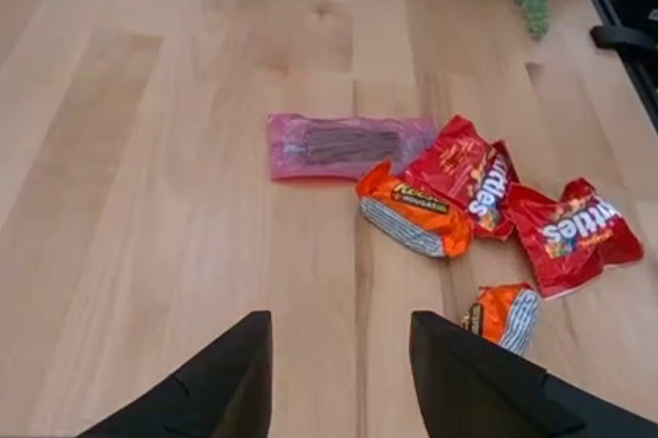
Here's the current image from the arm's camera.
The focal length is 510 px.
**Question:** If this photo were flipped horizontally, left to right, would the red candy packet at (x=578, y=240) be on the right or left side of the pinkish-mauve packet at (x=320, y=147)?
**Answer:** Left

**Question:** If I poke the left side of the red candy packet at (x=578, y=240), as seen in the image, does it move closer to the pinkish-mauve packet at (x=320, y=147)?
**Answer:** No

